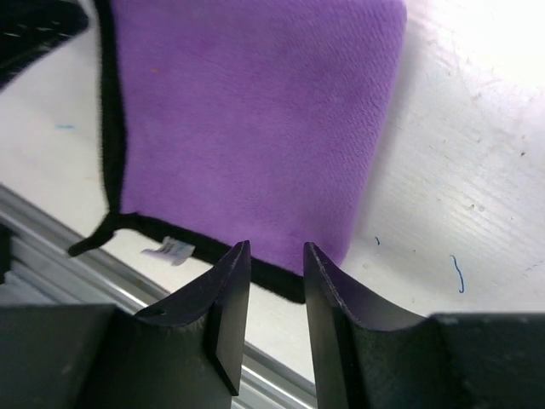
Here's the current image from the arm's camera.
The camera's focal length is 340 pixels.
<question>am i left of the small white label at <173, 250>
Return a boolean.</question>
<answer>False</answer>
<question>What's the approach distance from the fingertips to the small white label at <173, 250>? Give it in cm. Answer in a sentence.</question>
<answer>The remaining forward travel before the fingers are even with the small white label at <173, 250> is 2.6 cm.</answer>
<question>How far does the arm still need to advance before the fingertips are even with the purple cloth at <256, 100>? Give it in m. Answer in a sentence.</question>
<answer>Counting only the direction the gripper points, the purple cloth at <256, 100> is ahead of the jaw tips by 0.054 m.</answer>
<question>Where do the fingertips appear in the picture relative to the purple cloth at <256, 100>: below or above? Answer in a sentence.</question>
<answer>In the picture, the fingertips are below the purple cloth at <256, 100>.</answer>
